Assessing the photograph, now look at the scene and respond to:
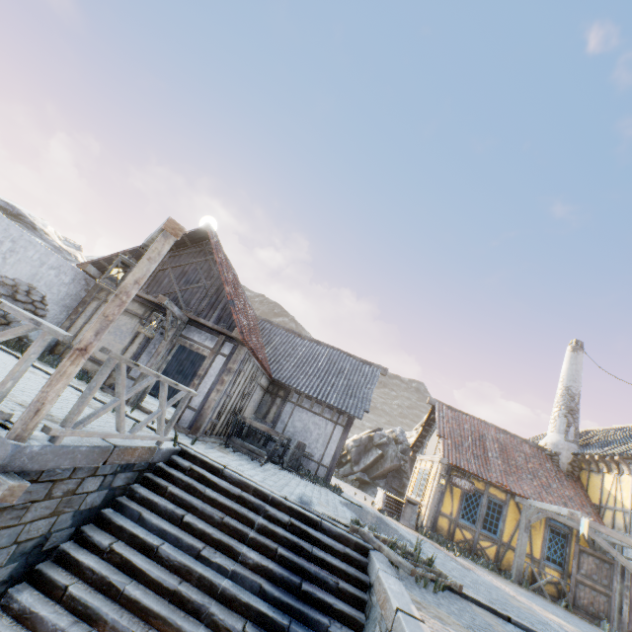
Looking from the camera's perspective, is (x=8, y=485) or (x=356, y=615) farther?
(x=356, y=615)

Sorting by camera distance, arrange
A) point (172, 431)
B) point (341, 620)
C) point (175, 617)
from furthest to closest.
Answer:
point (172, 431) > point (341, 620) > point (175, 617)

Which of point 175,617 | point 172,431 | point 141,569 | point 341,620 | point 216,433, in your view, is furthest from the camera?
point 216,433

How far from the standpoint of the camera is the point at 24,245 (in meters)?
8.96

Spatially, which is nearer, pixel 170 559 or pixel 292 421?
pixel 170 559

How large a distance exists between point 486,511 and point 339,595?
34.7 feet

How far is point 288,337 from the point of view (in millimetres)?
16844

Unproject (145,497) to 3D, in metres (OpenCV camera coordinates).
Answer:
(-3.02, 3.22, 5.61)

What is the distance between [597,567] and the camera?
11.6 m

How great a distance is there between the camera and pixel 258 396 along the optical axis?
13.6m

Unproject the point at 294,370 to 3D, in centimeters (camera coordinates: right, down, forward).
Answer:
(-99, 255, 1469)

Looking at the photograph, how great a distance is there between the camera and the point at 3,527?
11.5 ft

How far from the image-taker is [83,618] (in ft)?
13.1

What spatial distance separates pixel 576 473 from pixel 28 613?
1921cm

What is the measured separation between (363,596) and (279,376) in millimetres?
9377

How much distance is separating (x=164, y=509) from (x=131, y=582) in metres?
1.14

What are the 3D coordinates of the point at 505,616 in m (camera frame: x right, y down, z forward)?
(3.47, 5.52, 5.80)

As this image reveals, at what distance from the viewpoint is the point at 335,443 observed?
1366cm

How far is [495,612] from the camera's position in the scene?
582cm

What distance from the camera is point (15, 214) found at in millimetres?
20031

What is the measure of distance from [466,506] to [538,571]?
10.4 ft

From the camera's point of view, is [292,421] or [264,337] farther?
[264,337]

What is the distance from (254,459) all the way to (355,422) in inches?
2751
